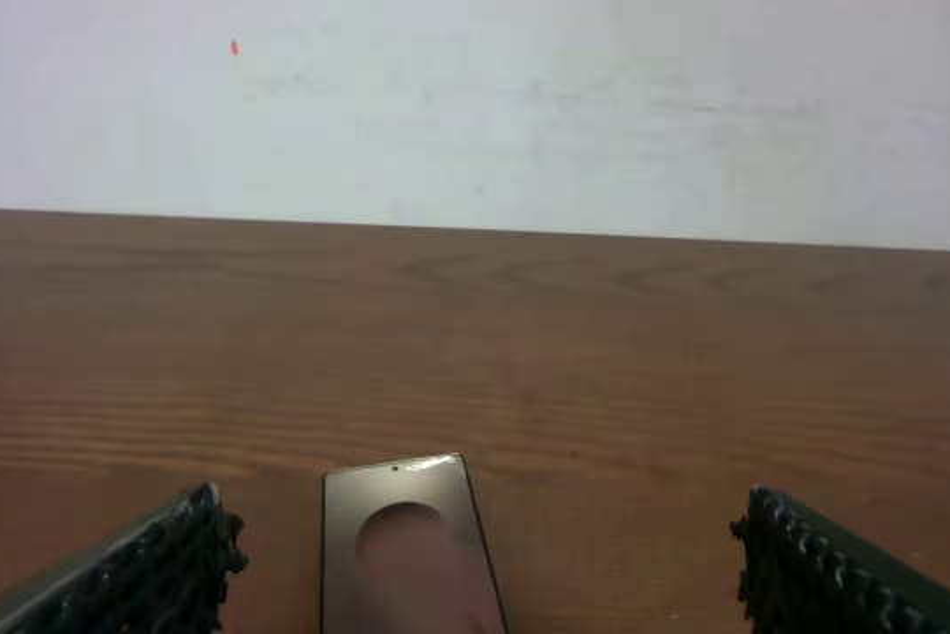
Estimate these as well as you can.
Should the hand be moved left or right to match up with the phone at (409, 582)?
Going by the photo, left.
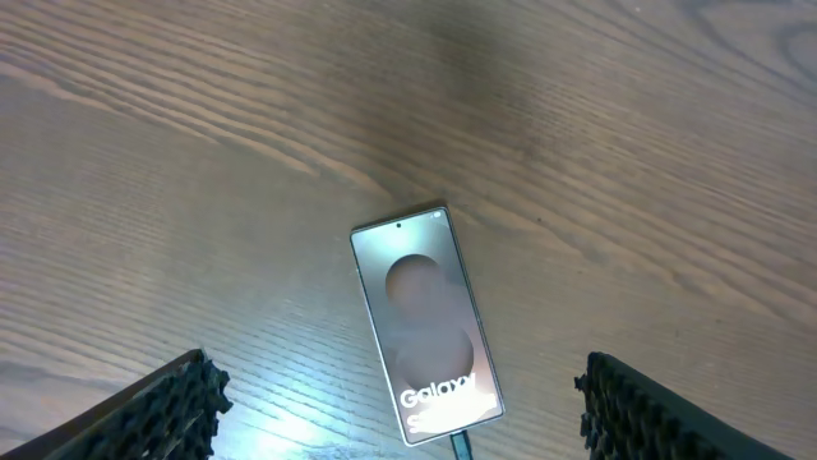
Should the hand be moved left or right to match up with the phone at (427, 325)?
Going by the photo, right.
